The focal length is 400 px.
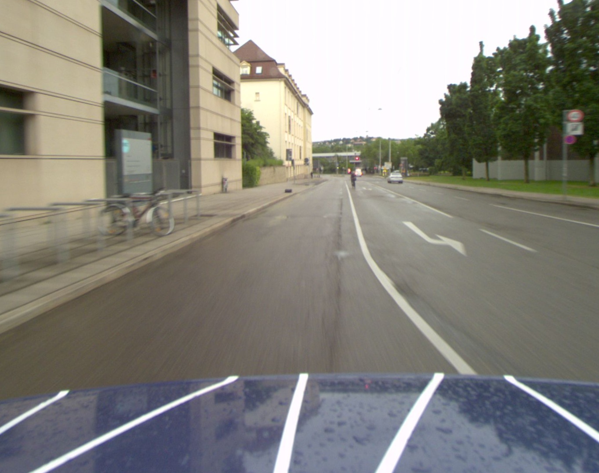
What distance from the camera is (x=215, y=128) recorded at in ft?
81.8

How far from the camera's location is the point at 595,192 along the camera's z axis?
22626 mm

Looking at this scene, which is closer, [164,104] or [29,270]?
[29,270]

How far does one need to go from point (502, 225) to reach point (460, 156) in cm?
4859

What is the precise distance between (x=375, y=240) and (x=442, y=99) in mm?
54294

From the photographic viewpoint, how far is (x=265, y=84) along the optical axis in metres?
62.9

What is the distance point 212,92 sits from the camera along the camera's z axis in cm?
2424

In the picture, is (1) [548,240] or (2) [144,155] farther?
(2) [144,155]

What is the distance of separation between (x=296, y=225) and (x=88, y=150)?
7173 mm

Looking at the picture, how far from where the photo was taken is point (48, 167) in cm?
1116

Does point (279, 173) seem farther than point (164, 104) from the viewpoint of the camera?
Yes

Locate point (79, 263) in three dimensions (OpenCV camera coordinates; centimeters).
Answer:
(-381, 43, 717)

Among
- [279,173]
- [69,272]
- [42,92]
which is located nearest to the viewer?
[69,272]

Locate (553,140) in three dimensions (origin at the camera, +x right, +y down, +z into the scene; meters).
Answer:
(26.88, -10.10, 40.78)

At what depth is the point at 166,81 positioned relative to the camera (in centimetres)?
2431

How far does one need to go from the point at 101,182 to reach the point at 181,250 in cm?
697

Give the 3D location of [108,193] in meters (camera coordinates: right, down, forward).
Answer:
(-7.18, -1.68, 15.12)

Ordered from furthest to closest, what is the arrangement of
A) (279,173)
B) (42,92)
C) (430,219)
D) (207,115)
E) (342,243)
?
(279,173), (207,115), (430,219), (42,92), (342,243)

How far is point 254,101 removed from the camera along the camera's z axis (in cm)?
6368

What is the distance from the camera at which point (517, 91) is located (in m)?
37.1

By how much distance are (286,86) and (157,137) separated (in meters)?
42.9

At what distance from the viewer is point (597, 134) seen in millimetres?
26099

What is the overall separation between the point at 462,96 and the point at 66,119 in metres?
44.8
